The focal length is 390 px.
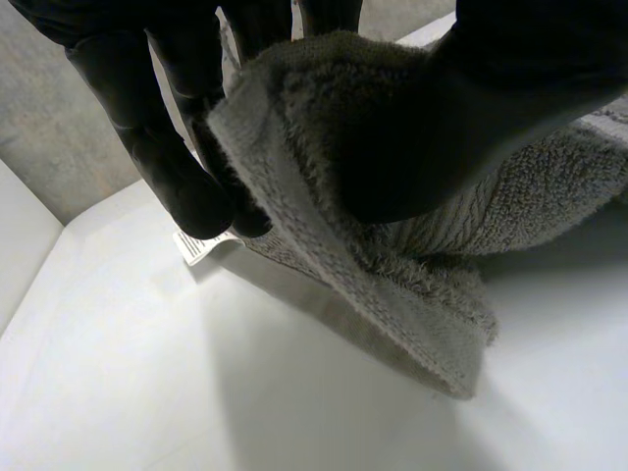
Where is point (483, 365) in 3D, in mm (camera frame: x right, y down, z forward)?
(60, 45, 137)

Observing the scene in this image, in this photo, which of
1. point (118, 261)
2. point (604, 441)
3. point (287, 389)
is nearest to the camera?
point (604, 441)

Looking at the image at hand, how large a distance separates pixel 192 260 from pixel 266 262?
7.2 cm

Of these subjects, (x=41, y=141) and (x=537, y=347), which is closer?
(x=537, y=347)

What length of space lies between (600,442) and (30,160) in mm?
708

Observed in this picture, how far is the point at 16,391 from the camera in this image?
0.268 metres

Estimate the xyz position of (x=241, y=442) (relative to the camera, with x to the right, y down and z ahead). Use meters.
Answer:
(-0.030, 0.083, 0.157)

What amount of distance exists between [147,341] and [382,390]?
0.541ft

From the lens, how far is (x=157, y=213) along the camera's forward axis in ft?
1.462

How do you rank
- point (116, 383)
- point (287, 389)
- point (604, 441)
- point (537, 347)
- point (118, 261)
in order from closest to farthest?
1. point (604, 441)
2. point (537, 347)
3. point (287, 389)
4. point (116, 383)
5. point (118, 261)

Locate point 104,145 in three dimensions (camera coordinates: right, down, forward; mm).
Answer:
(-327, -145, 595)

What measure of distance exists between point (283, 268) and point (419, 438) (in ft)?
0.449

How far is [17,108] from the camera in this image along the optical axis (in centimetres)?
53.9

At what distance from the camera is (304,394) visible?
16.1cm

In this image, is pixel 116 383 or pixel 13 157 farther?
pixel 13 157

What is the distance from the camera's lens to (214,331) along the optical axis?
0.735 ft

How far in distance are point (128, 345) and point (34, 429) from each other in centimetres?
6.5

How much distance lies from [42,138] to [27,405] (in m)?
0.462

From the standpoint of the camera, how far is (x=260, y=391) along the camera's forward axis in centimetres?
17.4

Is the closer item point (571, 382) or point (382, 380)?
point (571, 382)

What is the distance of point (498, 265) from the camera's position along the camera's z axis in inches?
6.55

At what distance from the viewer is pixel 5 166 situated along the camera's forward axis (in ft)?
1.795

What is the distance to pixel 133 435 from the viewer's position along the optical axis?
186 millimetres
